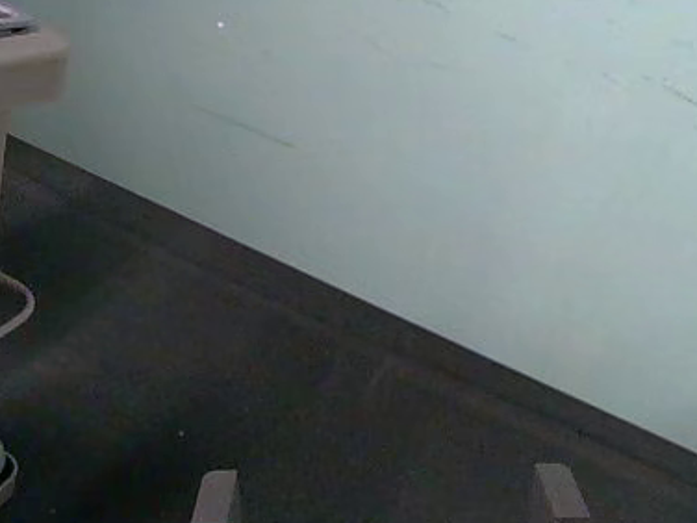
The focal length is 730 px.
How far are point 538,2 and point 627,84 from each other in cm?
10.4

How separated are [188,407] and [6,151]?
251mm

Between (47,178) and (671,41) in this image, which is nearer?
(47,178)

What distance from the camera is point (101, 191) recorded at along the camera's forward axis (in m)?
0.461

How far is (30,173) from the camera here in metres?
0.451

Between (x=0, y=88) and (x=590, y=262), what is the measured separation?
0.623 metres

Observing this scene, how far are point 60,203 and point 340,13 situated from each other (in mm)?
351

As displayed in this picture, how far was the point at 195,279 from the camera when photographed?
406 mm

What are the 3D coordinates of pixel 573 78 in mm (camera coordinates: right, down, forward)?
(198, -161, 635)

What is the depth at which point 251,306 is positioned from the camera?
1.308 ft

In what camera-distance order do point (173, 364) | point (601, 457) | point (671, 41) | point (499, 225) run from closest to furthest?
1. point (173, 364)
2. point (601, 457)
3. point (671, 41)
4. point (499, 225)

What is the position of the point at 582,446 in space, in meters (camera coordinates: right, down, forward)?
(0.122, 0.096, 0.387)

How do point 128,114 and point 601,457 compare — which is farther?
point 128,114

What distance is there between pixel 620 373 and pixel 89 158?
0.614 m

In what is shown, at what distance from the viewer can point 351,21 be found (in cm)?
67.1

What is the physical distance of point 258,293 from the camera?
0.412 meters

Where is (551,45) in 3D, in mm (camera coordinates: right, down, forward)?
(177, -188, 629)

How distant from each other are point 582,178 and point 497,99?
4.20 inches

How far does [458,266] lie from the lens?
74.1cm

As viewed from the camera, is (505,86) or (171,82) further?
(171,82)

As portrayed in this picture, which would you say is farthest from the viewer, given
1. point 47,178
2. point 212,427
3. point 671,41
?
point 671,41

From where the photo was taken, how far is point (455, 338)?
0.775m

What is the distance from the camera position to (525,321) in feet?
2.438
